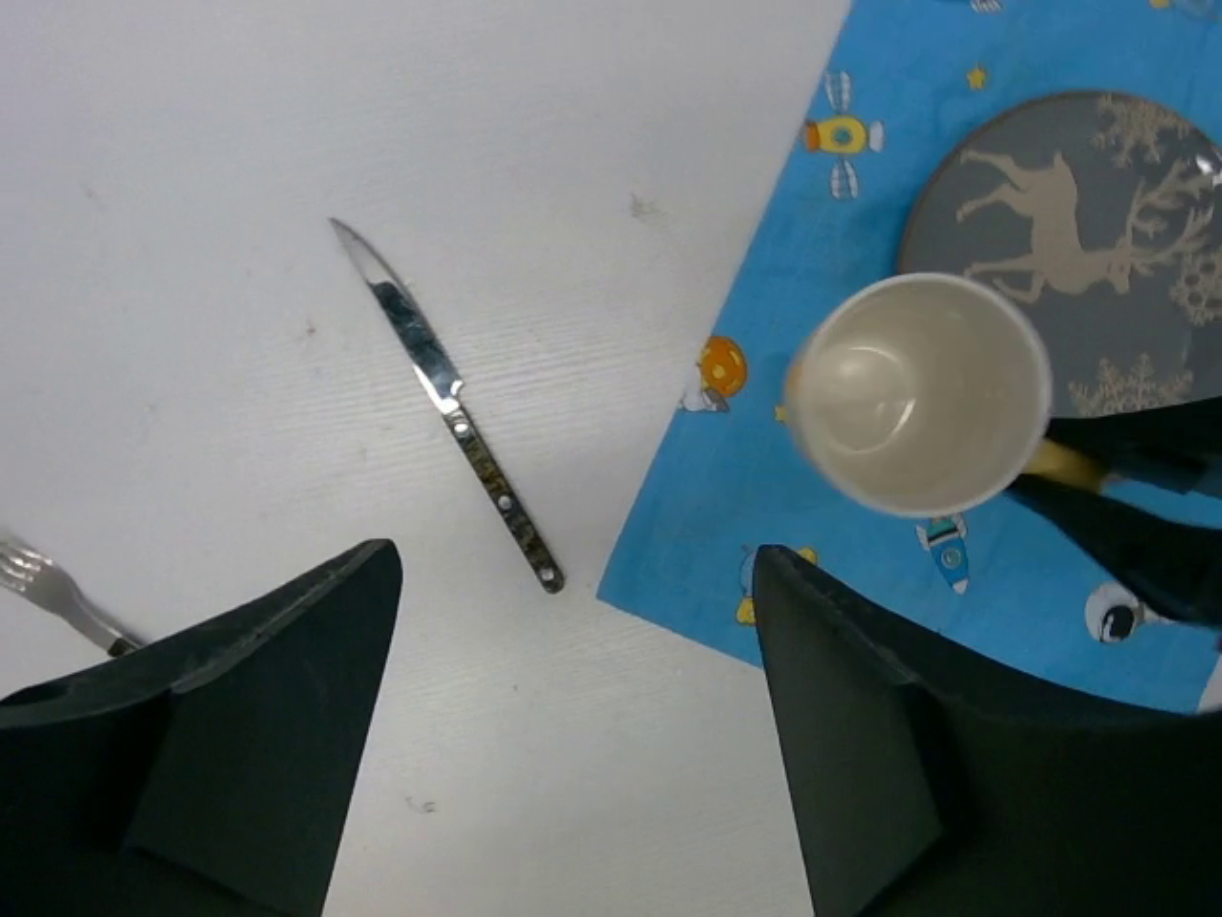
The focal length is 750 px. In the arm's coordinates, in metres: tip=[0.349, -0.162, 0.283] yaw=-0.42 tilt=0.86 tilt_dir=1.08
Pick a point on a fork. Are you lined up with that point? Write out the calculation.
Fork: at (31, 574)
Where the gripper would land, going straight down: (555, 486)
Offset right in the image: about -0.285 m
Offset up in the image: about -0.049 m
Image right, in the arm's axes = (cos(yaw), sin(yaw)) = (cos(-0.42), sin(-0.42)) = (0.913, -0.408)
Image up, in the arm's axes = (-sin(yaw), cos(yaw)) = (0.408, 0.913)
Move = offset right * image right + offset up * image up = -0.285 * (0.913, -0.408) + (-0.049) * (0.408, 0.913) = (-0.280, 0.072) m
Goal = tip + move = (0.349, -0.162) + (-0.280, 0.072) = (0.069, -0.090) m
Distance to move = sqrt((-0.280)^2 + 0.072^2) = 0.289 m
Lined up (within 0.02 m)? 0.289 >= 0.02, so no
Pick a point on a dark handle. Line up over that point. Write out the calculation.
Dark handle: at (461, 421)
Where the gripper would land, going straight down: (555, 486)
Offset right in the image: about -0.052 m
Offset up in the image: about 0.035 m
Image right, in the arm's axes = (cos(yaw), sin(yaw)) = (cos(-0.42), sin(-0.42)) = (0.913, -0.408)
Image up, in the arm's axes = (-sin(yaw), cos(yaw)) = (0.408, 0.913)
Move = offset right * image right + offset up * image up = -0.052 * (0.913, -0.408) + 0.035 * (0.408, 0.913) = (-0.033, 0.053) m
Goal = tip + move = (0.349, -0.162) + (-0.033, 0.053) = (0.316, -0.109) m
Distance to move = sqrt((-0.033)^2 + 0.053^2) = 0.062 m
Lined up before the move (within 0.02 m)? 0.062 >= 0.02, so no
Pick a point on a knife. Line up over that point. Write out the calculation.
Knife: at (440, 377)
Where the gripper would land, going straight down: (555, 486)
Offset right in the image: about -0.064 m
Offset up in the image: about 0.059 m
Image right, in the arm's axes = (cos(yaw), sin(yaw)) = (cos(-0.42), sin(-0.42)) = (0.913, -0.408)
Image up, in the arm's axes = (-sin(yaw), cos(yaw)) = (0.408, 0.913)
Move = offset right * image right + offset up * image up = -0.064 * (0.913, -0.408) + 0.059 * (0.408, 0.913) = (-0.034, 0.080) m
Goal = tip + move = (0.349, -0.162) + (-0.034, 0.080) = (0.315, -0.082) m
Distance to move = sqrt((-0.034)^2 + 0.080^2) = 0.087 m
Lined up before the move (within 0.02 m)? 0.087 >= 0.02, so no
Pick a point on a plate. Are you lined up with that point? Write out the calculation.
Plate: at (1075, 205)
Where the gripper would land, going straight down: (555, 486)
Offset right in the image: about 0.284 m
Offset up in the image: about 0.158 m
Image right, in the arm's axes = (cos(yaw), sin(yaw)) = (cos(-0.42), sin(-0.42)) = (0.913, -0.408)
Image up, in the arm's axes = (-sin(yaw), cos(yaw)) = (0.408, 0.913)
Move = offset right * image right + offset up * image up = 0.284 * (0.913, -0.408) + 0.158 * (0.408, 0.913) = (0.324, 0.028) m
Goal = tip + move = (0.349, -0.162) + (0.324, 0.028) = (0.673, -0.134) m
Distance to move = sqrt(0.324^2 + 0.028^2) = 0.325 m
Lined up (within 0.02 m)? 0.325 >= 0.02, so no
